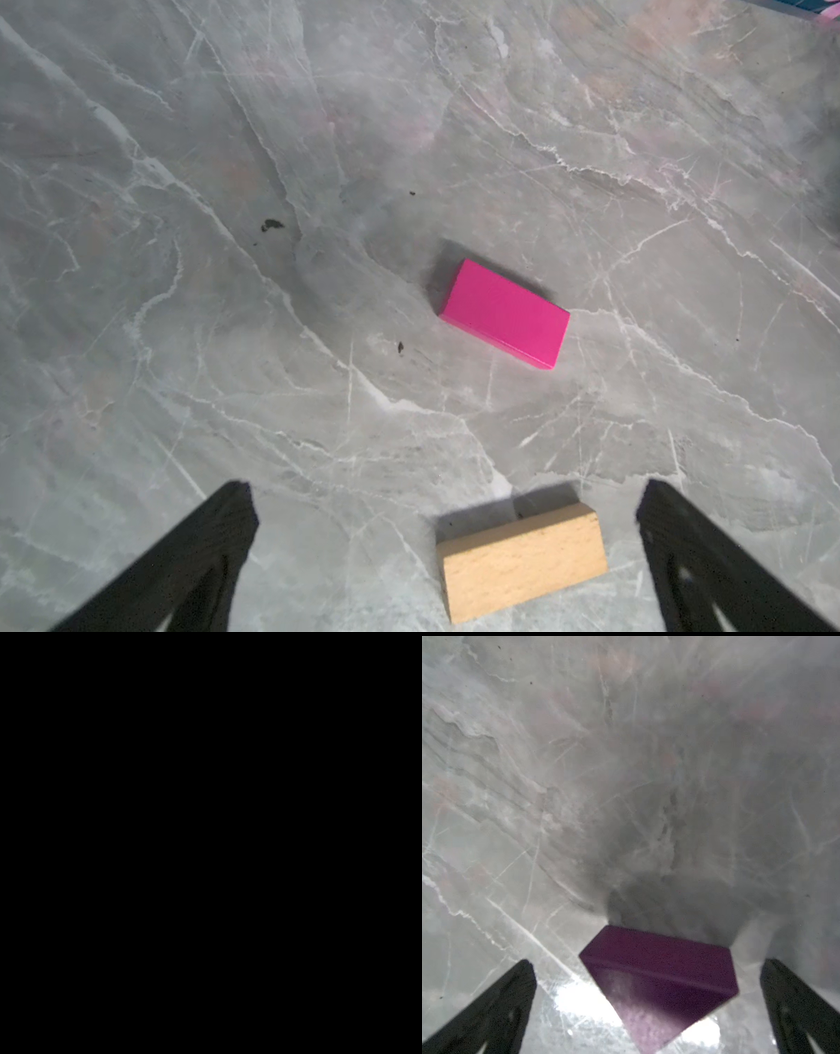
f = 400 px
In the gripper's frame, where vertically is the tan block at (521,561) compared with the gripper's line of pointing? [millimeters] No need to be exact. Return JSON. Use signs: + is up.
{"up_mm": -98}

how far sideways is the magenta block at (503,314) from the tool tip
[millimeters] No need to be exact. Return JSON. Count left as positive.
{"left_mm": -22}

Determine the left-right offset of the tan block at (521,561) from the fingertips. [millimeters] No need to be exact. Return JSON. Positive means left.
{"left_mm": -28}

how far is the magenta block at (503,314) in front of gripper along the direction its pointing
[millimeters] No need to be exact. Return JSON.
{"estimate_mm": 103}

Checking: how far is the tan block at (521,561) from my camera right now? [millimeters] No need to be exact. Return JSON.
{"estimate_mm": 178}

